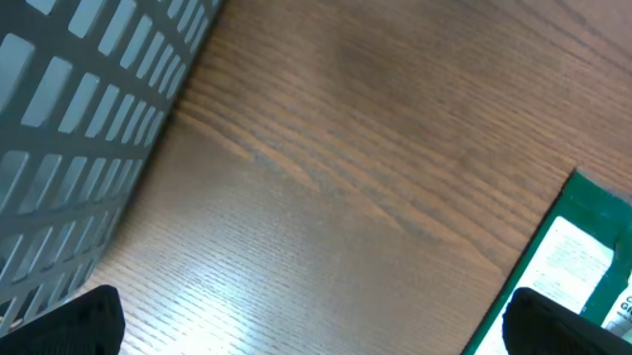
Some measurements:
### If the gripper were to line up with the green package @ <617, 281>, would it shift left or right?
I'd say right.

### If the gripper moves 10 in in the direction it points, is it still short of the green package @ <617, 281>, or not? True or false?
False

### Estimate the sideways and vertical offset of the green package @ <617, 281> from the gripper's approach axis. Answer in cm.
It's 24.3 cm to the right and 15.1 cm down in the gripper's frame.

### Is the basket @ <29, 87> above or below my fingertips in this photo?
In the photo, the basket @ <29, 87> is above the fingertips.

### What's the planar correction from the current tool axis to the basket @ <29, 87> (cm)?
Aligning the claw with the basket @ <29, 87> in the tool frame takes 9.3 cm to the left and 3.6 cm up.

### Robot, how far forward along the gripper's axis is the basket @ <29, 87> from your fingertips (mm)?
Approx. 63 mm.

